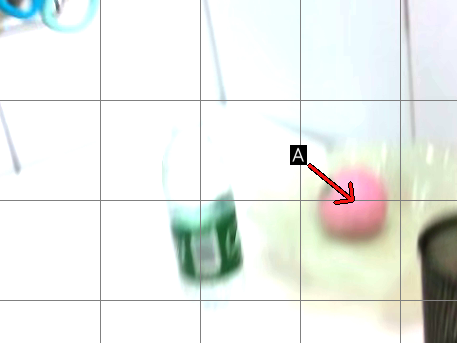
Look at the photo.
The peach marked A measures 0.06 metres across.
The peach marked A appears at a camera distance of 0.53 metres.
